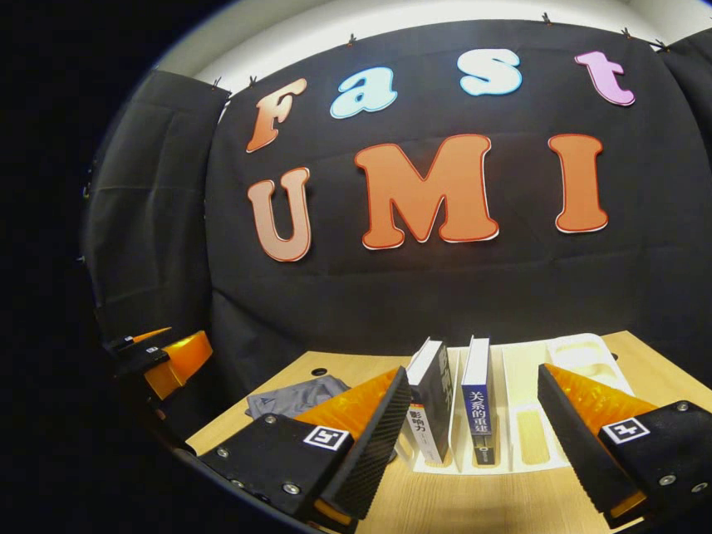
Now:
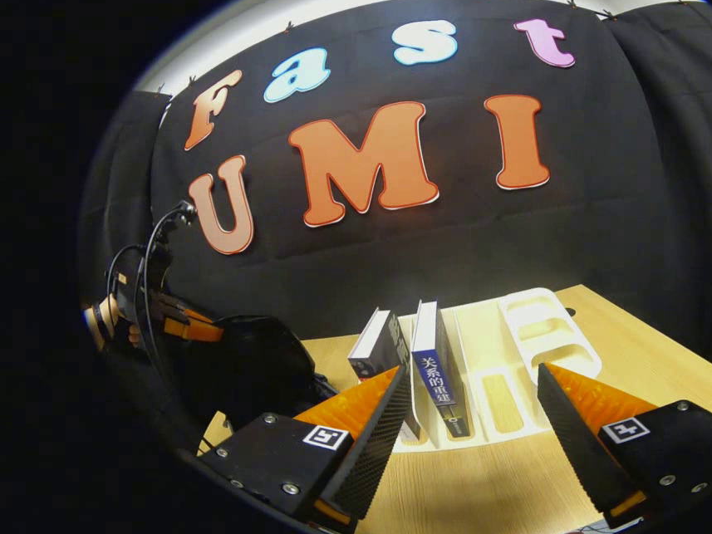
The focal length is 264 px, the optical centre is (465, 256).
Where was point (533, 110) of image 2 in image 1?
[595, 151]
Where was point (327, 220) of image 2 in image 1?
[386, 244]
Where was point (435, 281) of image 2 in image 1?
[487, 316]
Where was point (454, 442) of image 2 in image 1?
[478, 468]
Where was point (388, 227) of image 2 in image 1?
[445, 257]
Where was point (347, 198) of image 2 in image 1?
[408, 226]
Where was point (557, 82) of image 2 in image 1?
[617, 121]
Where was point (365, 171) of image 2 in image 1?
[428, 201]
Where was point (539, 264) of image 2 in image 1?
[590, 309]
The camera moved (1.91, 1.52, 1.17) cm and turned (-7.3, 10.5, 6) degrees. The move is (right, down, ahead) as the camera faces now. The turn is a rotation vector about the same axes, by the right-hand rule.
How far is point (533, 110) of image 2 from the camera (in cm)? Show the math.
Match in image 1: (595, 151)
Lens distortion: too large to triangulate
Estimated depth ≈ 57.5 cm
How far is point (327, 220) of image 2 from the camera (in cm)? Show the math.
Match in image 1: (386, 244)
Lens distortion: too large to triangulate
Estimated depth ≈ 59.0 cm
